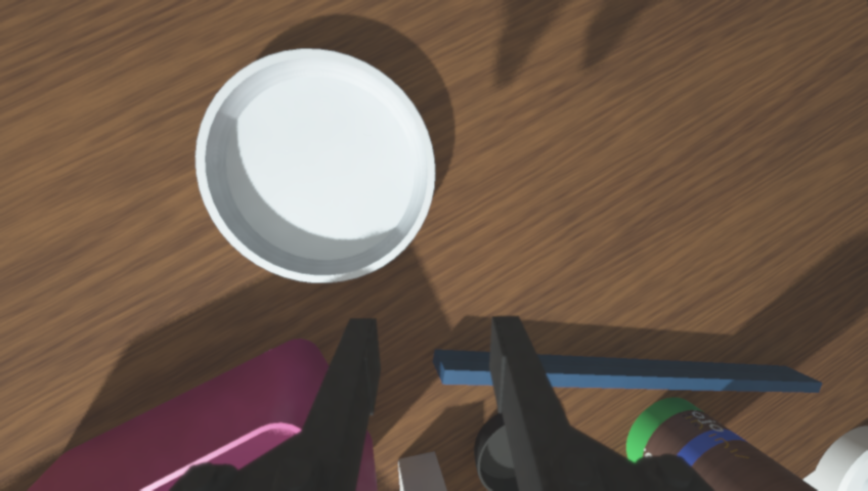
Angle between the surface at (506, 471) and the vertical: 90°
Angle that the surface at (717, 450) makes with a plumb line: 0°
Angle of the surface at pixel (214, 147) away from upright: 12°
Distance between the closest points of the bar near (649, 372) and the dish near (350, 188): 0.066 m
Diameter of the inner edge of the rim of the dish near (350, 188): 0.095 m
